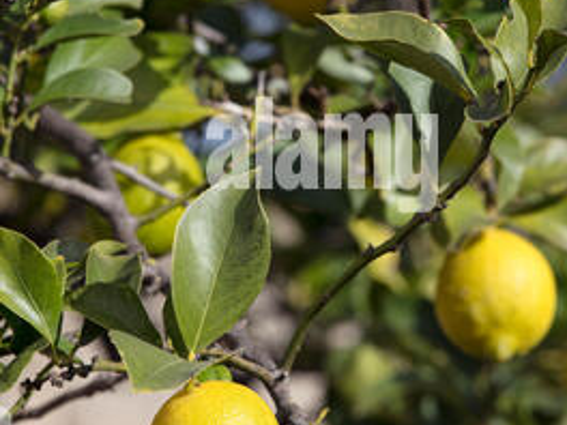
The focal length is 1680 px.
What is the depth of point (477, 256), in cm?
101.6
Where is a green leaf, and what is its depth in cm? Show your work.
Position in the image: (217, 260)
Endpoints: (196, 350), (245, 174)
Span in pixels = √((245 − 196)² + (350 − 174)²) = 183 px
Physical span ≈ 8.9 cm
Depth = focal length × physical span / span in pixels = 1680 × 8.9 / 183 = 81.7 cm
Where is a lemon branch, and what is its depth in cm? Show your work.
Position in the image: (391, 243)
Endpoints: (284, 357), (510, 114)
Span in pixels = √((510 − 284)² + (357 − 114)²) = 332 px
Physical span ≈ 16.0 cm
Depth = focal length × physical span / span in pixels = 1680 × 16.0 / 332 = 81.0 cm
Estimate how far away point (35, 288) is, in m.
0.801
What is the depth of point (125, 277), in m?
0.810
